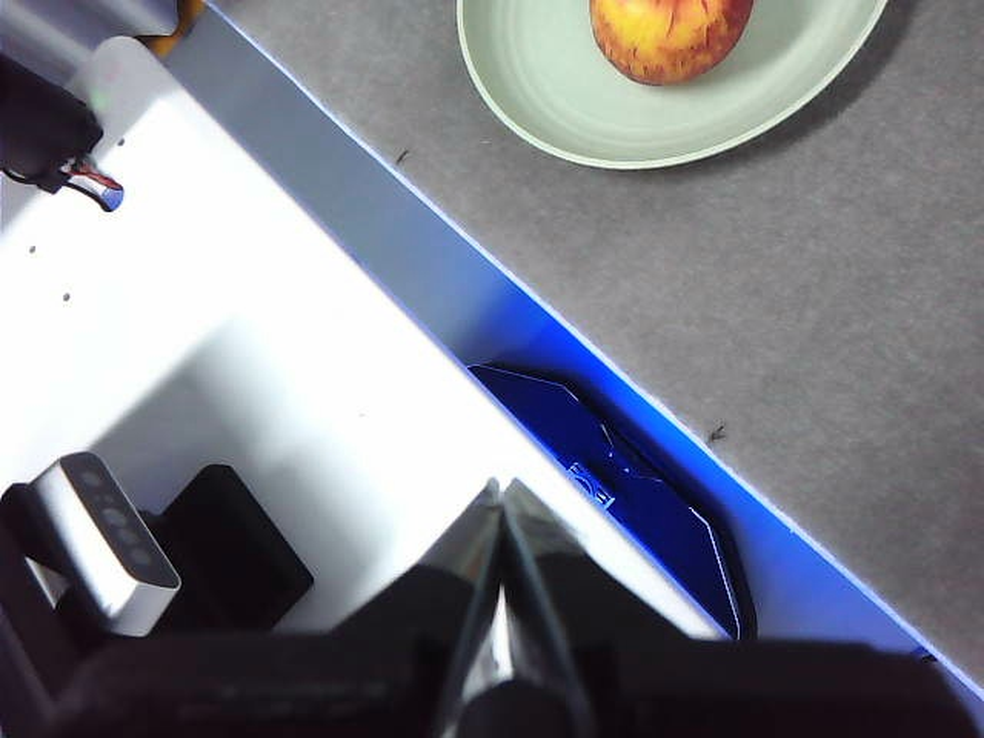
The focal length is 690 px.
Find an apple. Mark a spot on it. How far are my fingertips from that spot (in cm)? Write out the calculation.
Where the fingertips would meet: pixel (503, 500), depth ≈ 13.4 cm
Apple: pixel (669, 33), depth ≈ 27.8 cm
Forward = object depth - fingertip depth = 27.8 - 13.4 = 14.4 cm
Right of the fingertips ≈ 6.6 cm
Down from the fingertips ≈ -15.9 cm
Total distance = √(forward² + right² + down²) = √(14.4² + 6.6² + (-15.9)²) = 22.4 cm
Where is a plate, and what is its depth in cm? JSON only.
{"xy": [555, 83], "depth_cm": 35.2}
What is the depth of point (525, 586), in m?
0.100
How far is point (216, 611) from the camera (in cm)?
34.0
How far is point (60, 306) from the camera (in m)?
0.439
